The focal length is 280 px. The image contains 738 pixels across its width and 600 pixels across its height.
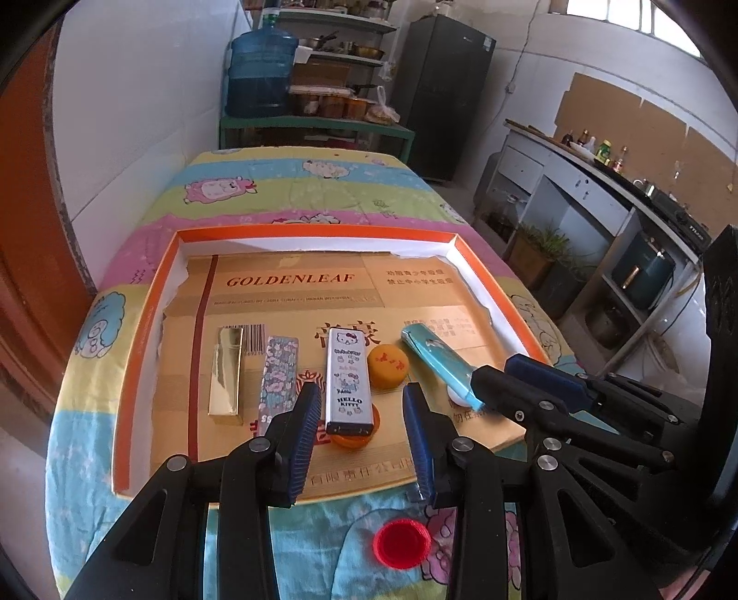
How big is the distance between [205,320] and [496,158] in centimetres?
188.8

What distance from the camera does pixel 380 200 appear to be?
1.360 feet

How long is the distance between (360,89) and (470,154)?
1062mm

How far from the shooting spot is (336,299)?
23.4 centimetres

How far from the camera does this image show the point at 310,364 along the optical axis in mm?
188

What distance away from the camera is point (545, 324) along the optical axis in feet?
0.928

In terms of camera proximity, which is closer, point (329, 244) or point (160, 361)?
point (160, 361)

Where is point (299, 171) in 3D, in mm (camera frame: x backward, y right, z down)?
(-449, -114, -255)

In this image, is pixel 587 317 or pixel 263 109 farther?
pixel 587 317

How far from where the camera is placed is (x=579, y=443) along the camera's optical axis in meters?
0.072

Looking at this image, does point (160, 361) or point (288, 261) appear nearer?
point (160, 361)

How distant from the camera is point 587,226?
43.44 inches

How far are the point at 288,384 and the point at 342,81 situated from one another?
1.303 meters

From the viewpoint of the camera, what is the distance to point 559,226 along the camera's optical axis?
1284 millimetres

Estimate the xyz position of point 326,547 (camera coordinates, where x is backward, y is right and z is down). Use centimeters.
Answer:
(-11.3, -2.0, 12.2)

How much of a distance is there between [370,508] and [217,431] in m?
0.098

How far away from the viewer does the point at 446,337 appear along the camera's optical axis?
0.756 feet

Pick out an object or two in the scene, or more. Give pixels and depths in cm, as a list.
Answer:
- cartoon-print cloth (294, 194): 37.6 cm
- Hello Kitty box (348, 381): 16.1 cm
- gold box (226, 374): 15.0 cm
- red cap (401, 545): 11.5 cm
- floral box (279, 374): 15.7 cm
- orange-rimmed tray (156, 297): 17.3 cm
